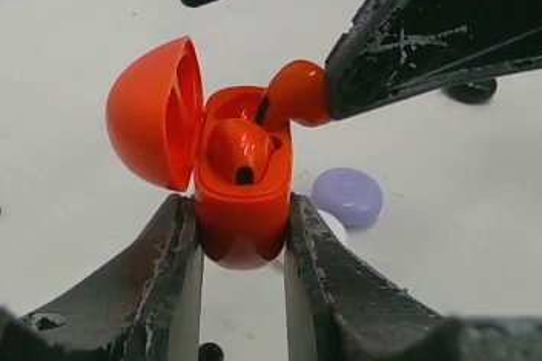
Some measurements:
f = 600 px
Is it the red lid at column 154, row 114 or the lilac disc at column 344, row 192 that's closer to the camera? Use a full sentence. Of the two, the red lid at column 154, row 114 and the lilac disc at column 344, row 192, the one nearest the camera is the red lid.
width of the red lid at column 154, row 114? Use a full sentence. From the image, the width of the red lid at column 154, row 114 is estimated at 2.2 centimeters.
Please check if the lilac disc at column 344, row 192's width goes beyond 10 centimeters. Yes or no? No
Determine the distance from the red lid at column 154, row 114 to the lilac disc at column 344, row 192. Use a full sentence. The estimated distance from the lilac disc at column 344, row 192 to the red lid at column 154, row 114 is 30.7 centimeters.
